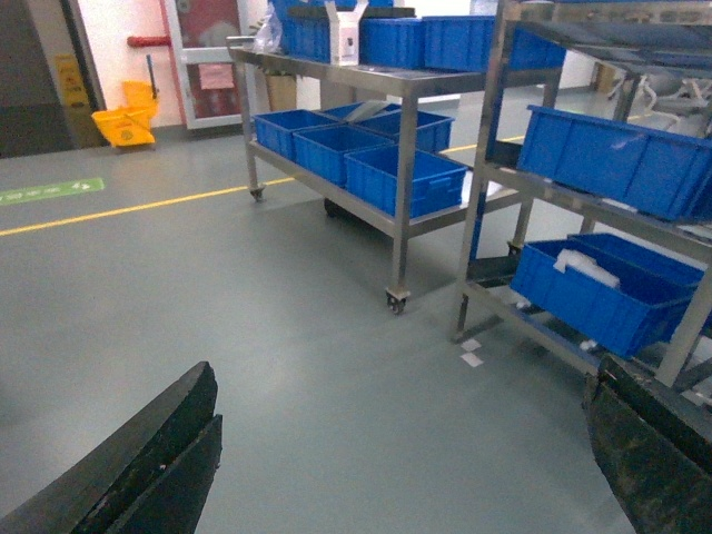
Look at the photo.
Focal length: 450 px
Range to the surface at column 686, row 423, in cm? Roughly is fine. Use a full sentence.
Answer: From where the picture was taken, the surface at column 686, row 423 is about 8 cm away.
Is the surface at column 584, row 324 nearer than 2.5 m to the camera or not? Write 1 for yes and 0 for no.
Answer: 1
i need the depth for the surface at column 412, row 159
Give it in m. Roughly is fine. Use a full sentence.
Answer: The camera is separated from the surface at column 412, row 159 by 1.51 m.
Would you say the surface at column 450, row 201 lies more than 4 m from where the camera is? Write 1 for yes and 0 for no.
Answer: 0
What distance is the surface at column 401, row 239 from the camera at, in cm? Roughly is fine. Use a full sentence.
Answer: The z-distance from the camera to the surface at column 401, row 239 is 165 cm.
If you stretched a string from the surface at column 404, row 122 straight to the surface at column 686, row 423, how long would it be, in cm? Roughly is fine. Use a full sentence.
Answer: The straight-line distance between the surface at column 404, row 122 and the surface at column 686, row 423 is 147 cm.
